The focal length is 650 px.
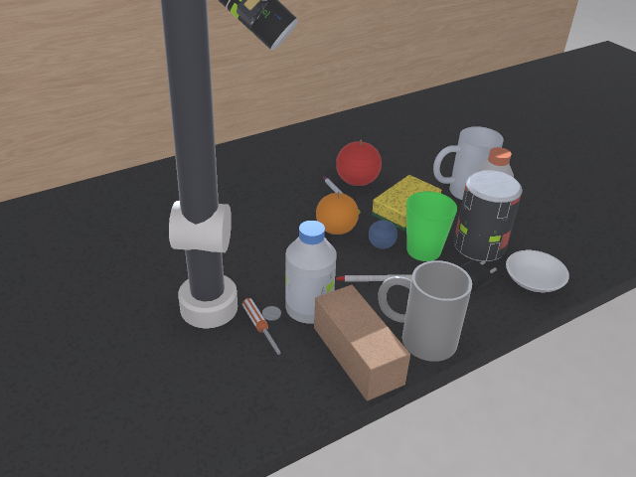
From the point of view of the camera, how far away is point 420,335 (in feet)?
2.462

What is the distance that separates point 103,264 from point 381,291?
1.274ft

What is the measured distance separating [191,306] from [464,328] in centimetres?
34.0

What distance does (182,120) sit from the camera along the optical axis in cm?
64.5

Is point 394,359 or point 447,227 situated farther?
point 447,227

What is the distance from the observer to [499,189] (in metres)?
0.863

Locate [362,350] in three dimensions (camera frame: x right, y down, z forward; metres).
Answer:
(0.048, 0.122, 0.708)

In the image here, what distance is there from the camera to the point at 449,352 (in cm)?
76.7

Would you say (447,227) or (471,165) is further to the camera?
(471,165)

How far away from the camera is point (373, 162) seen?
101.7 centimetres

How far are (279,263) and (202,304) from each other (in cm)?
15.3

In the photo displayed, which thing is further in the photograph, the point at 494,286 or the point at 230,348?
the point at 494,286

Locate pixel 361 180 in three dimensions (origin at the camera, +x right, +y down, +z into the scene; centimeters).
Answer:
(6.8, -9.2, 102.4)

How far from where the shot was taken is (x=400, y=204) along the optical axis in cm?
96.8

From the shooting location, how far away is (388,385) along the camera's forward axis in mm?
722

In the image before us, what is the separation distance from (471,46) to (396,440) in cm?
100.2

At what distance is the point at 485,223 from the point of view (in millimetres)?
871
